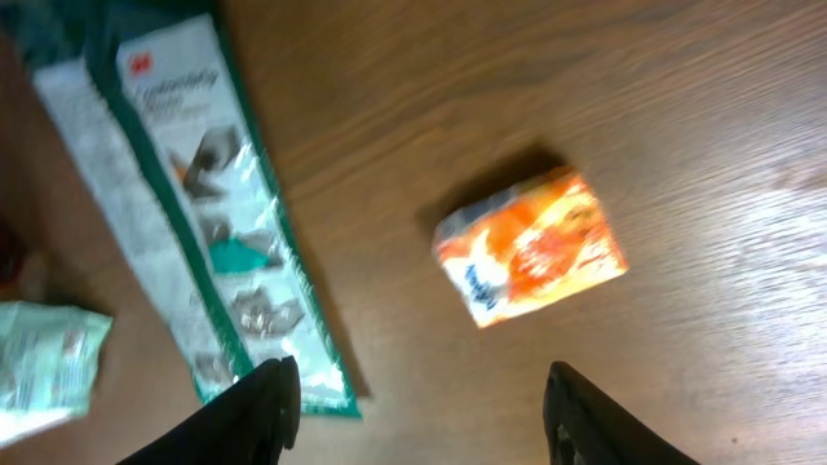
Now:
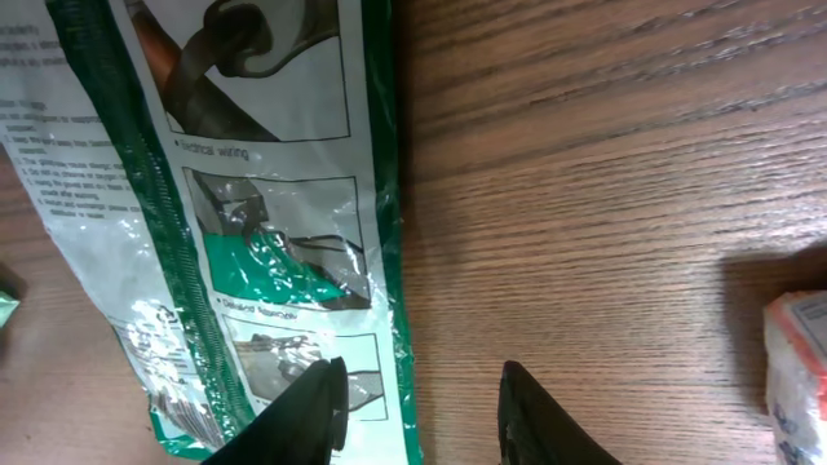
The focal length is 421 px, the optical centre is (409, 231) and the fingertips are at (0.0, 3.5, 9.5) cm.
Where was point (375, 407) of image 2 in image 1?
[301, 324]
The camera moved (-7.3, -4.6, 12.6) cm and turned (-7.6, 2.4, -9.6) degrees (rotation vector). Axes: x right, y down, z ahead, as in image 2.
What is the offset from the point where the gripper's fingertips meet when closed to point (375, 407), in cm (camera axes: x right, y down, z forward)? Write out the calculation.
Same point in image 1: (301, 324)
Lens distortion: small
Without the rotation = (301, 324) rotated by (7.6, -2.4, 9.6) degrees = (275, 247)
Disparity in y = 247 − 407 = -160 px
Pixels from centre = 247 − 231 = 16 px
Depth = (focal length × move down − pixels from centre × move ahead) ÷ disparity = (421 × (-4.6) − 16 × 12.6) ÷ (-160) = (-1936.6 − 201.6) ÷ (-160) = -2138.2 ÷ (-160) = 13.4 cm
Right of the camera = (x − centre x) × depth ÷ focal length = (375 − 409) × 13.4 ÷ 421 = -1.1 cm
Down from the camera = (y − centre y) × depth ÷ focal length = (407 − 231) × 13.4 ÷ 421 = 5.6 cm
Offset = (right, down, depth) − fingertips = (-1.1, 5.6, 13.4) − (0.0, 3.5, 9.5) = (-1.1, 2.1, 3.9) cm
Between the fingers? no
